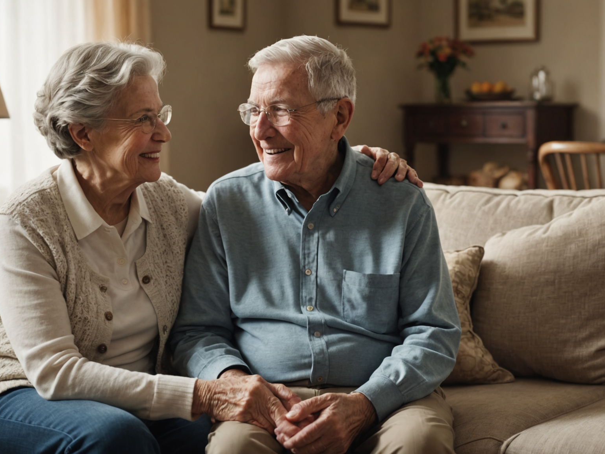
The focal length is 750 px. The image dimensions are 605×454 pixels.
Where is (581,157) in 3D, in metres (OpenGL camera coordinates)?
(1.32, 0.33, -3.52)

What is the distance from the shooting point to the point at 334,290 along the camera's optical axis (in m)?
1.68

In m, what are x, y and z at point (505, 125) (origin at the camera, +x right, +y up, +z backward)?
(1.32, 0.66, -4.87)

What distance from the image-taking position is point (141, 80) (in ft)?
5.43

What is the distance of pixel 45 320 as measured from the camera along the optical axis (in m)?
1.48

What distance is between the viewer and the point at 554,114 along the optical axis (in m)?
4.96

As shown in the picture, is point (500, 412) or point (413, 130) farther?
point (413, 130)

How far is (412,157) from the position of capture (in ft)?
17.3

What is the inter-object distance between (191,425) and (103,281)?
36 centimetres

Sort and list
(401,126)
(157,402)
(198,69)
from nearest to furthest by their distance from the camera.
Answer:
(157,402) < (198,69) < (401,126)

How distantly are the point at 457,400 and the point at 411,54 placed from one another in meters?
4.18

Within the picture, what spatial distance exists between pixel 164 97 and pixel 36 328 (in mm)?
2958

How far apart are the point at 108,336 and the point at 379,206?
67 centimetres

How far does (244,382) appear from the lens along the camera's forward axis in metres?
1.51

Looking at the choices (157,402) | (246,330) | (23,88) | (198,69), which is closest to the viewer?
(157,402)

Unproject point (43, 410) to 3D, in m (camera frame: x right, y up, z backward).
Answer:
(-0.50, -0.35, -1.46)

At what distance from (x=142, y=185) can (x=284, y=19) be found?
12.0 ft

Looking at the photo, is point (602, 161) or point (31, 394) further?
point (602, 161)

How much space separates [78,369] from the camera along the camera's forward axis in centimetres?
147

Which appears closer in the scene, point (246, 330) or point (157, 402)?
point (157, 402)

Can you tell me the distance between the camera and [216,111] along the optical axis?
469 centimetres

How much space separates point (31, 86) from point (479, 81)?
326cm

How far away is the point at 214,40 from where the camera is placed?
4.58 m
